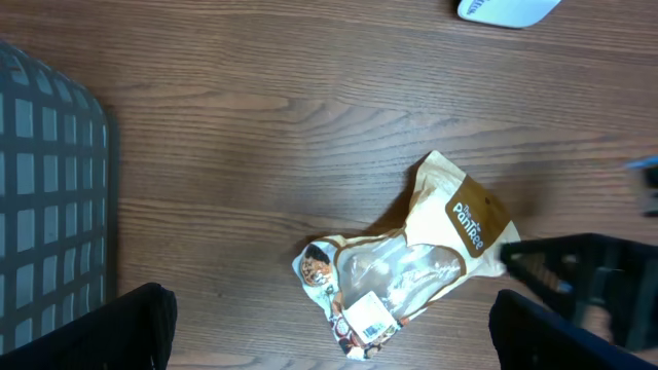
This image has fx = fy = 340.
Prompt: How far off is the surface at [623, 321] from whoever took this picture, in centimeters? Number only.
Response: 20.4

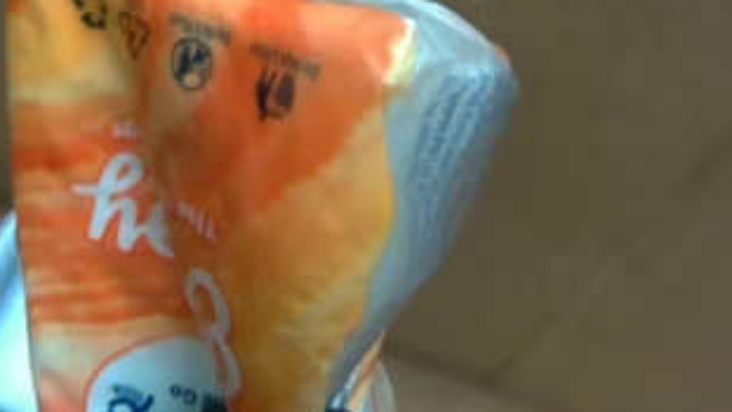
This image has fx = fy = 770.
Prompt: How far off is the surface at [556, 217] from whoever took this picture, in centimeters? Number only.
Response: 31.7

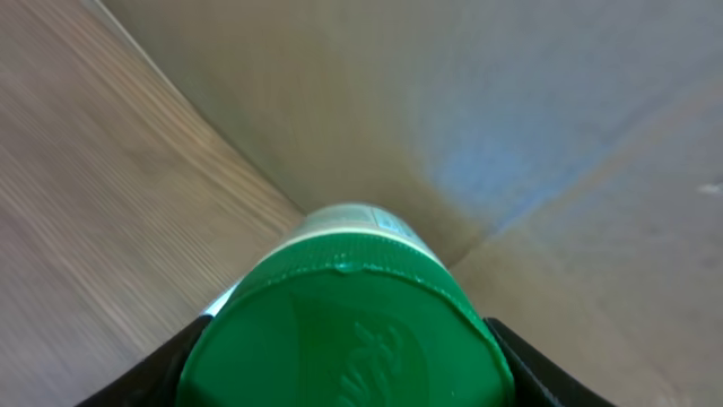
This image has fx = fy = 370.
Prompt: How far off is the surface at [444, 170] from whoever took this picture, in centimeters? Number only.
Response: 24.4

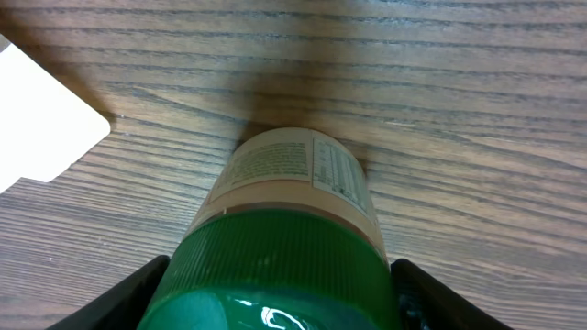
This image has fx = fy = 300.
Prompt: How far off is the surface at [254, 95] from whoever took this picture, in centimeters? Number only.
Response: 12.6

